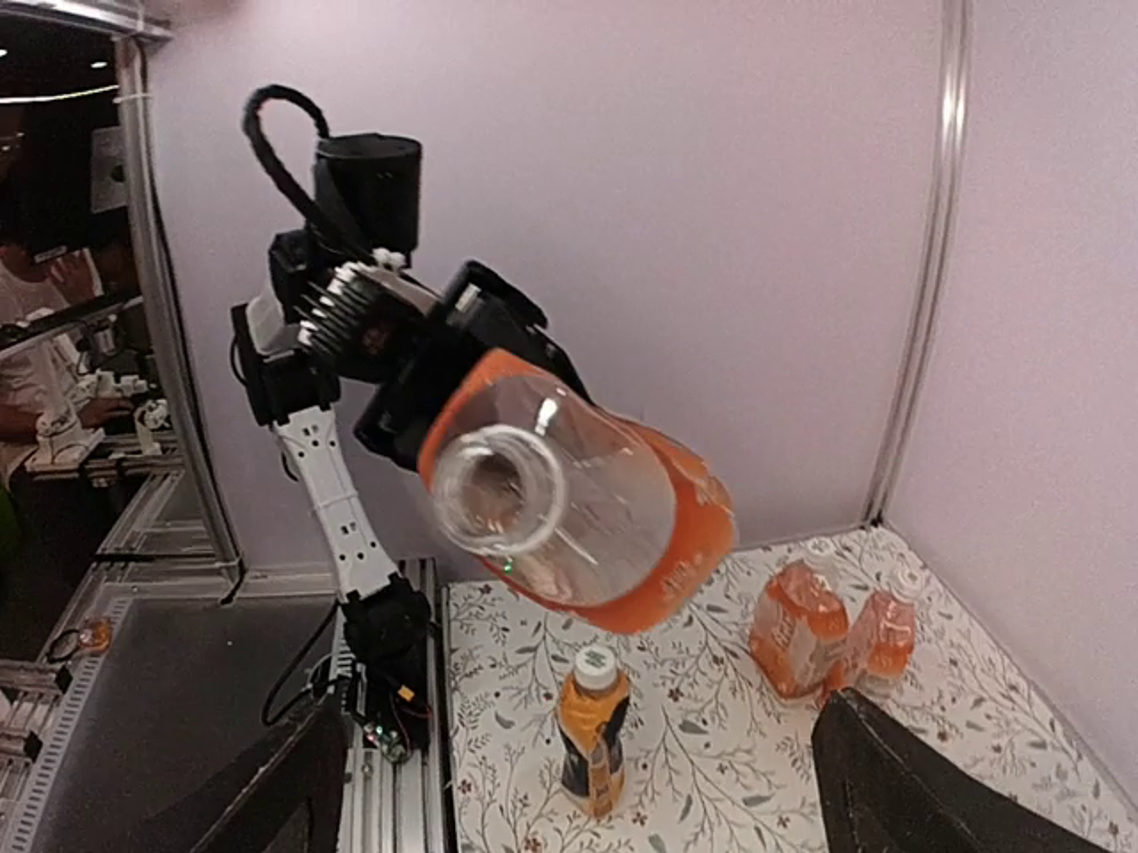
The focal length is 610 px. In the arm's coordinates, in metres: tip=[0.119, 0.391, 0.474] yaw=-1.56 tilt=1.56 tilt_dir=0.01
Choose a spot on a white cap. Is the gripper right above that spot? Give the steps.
White cap: at (594, 667)
Going straight down, the gripper lands: below the image
Offset right in the image ~ 0.022 m
Offset up in the image ~ 0.233 m
Image right, in the arm's axes = (cos(yaw), sin(yaw)) = (cos(-1.56), sin(-1.56)) = (0.011, -1.000)
Image up, in the arm's axes = (-sin(yaw), cos(yaw)) = (1.000, 0.011)
Move = offset right * image right + offset up * image up = 0.022 * (0.011, -1.000) + 0.233 * (1.000, 0.011) = (0.233, -0.019) m
New position = tip + move = (0.119, 0.391) + (0.233, -0.019) = (0.352, 0.372) m
Distance to move = sqrt(0.233**2 + (-0.019)**2) = 0.234 m
Lined up (within 0.02 m)? 0.234 >= 0.02, so no
